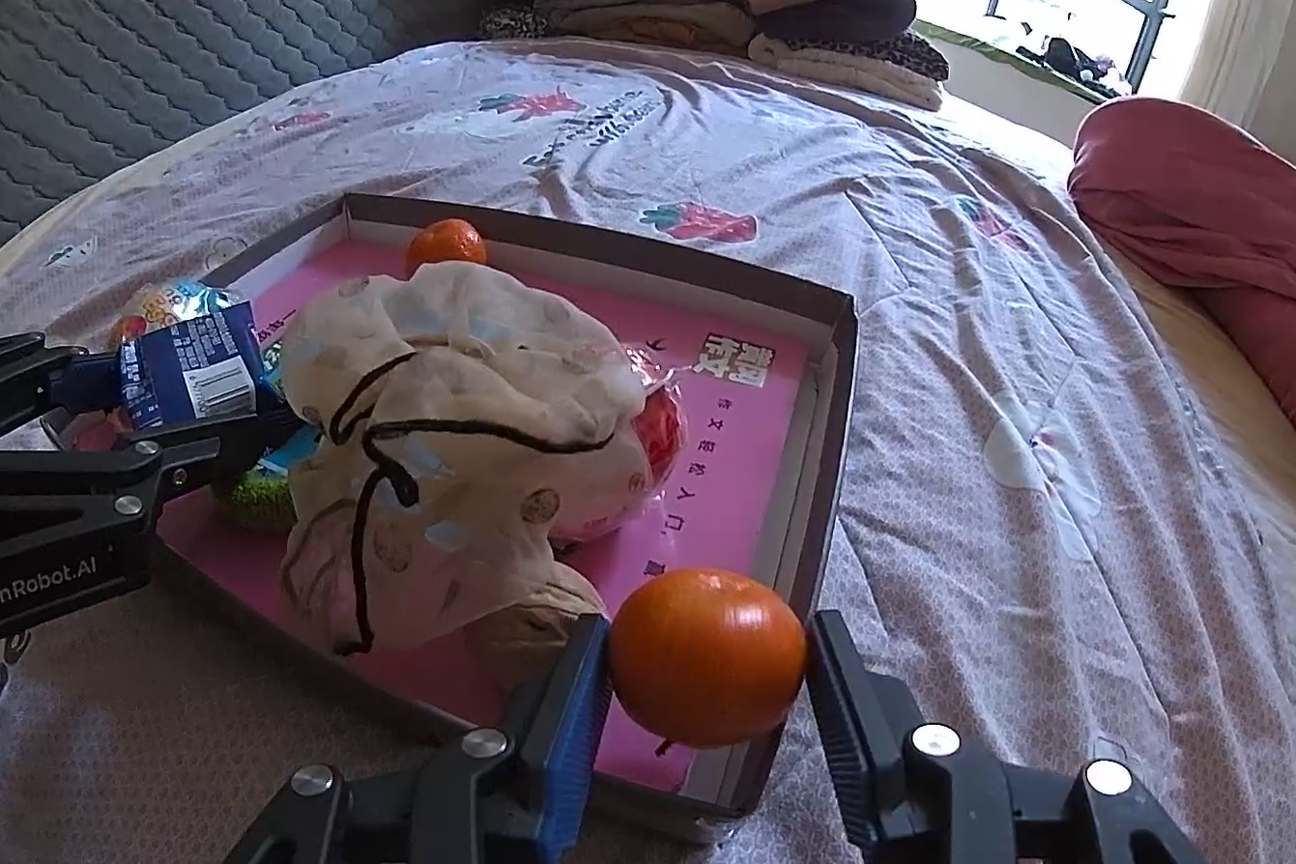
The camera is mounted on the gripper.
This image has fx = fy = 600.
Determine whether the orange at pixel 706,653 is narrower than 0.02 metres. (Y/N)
N

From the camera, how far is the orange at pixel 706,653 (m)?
0.097 metres

